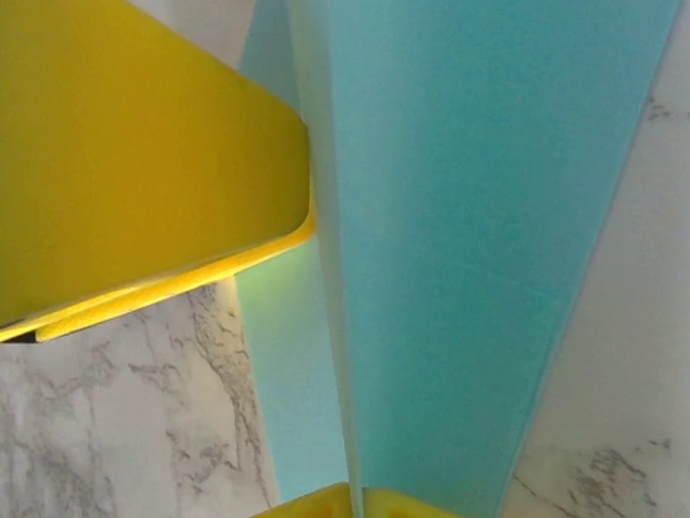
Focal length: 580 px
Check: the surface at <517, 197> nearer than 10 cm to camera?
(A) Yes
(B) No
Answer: A
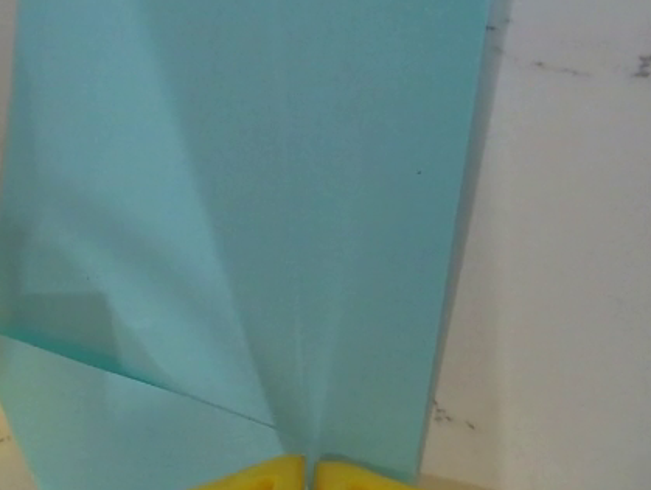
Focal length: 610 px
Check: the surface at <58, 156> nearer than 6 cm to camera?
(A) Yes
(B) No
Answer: B
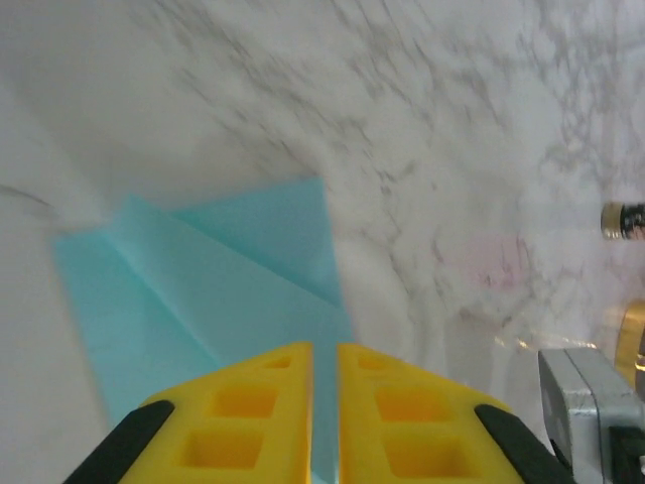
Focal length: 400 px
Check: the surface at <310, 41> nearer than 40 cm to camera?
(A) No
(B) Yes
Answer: B
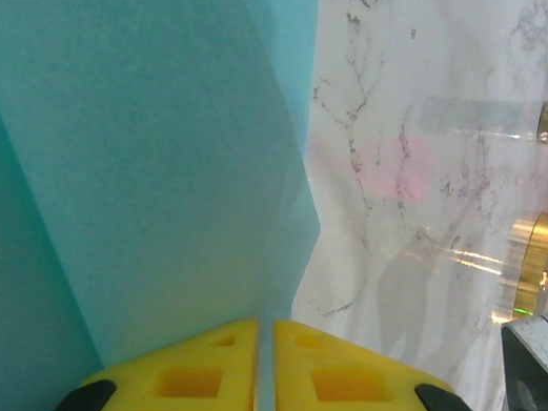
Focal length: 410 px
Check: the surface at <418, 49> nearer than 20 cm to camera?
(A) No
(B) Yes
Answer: B
